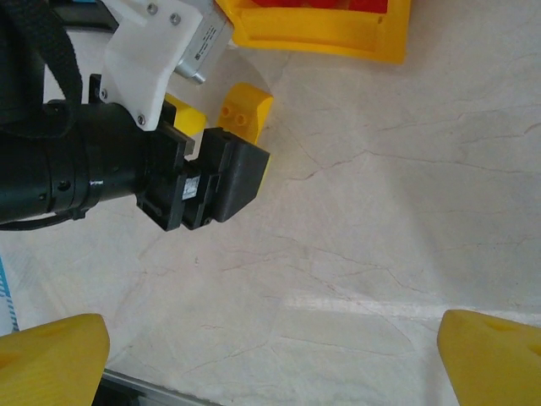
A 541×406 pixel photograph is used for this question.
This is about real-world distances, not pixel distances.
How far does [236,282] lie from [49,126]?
21.3 cm

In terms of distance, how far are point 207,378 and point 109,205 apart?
235 millimetres

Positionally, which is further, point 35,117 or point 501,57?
point 501,57

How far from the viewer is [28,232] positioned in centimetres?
54.3

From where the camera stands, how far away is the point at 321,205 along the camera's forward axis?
260 mm

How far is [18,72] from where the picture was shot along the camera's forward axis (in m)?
0.119

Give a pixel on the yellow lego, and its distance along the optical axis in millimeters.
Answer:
[245,111], 259 millimeters

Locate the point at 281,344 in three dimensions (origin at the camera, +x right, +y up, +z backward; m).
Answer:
(0.013, -0.129, -0.305)

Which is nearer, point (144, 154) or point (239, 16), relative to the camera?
point (144, 154)

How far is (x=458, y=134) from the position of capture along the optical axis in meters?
0.204

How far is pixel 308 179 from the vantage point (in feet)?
0.860

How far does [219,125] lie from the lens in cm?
27.4

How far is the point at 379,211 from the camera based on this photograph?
9.33 inches

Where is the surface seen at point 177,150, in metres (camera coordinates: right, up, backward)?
(-0.049, 0.029, -0.181)

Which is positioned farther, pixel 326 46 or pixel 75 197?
pixel 326 46

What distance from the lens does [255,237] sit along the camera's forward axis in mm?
299

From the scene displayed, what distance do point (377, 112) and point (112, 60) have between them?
0.553 feet

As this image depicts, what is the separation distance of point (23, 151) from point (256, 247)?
19.4cm
